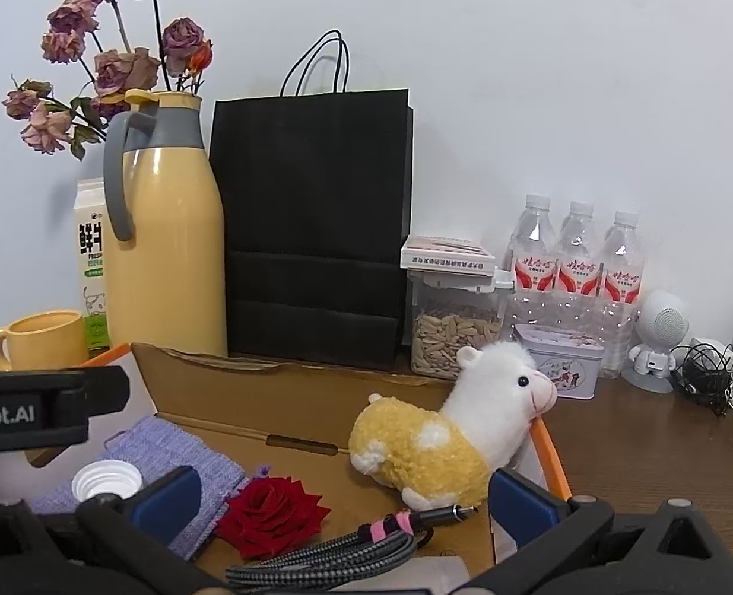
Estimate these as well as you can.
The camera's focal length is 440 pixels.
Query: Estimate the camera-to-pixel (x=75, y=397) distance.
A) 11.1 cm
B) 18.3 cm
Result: A) 11.1 cm
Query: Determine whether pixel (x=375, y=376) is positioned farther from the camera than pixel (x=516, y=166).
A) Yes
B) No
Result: B) No
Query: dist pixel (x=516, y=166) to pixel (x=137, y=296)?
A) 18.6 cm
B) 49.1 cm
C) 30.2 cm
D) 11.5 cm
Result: B) 49.1 cm
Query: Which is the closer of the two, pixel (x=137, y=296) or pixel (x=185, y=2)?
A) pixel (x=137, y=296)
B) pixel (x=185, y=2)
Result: A) pixel (x=137, y=296)
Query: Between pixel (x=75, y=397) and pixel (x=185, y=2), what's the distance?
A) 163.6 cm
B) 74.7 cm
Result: B) 74.7 cm
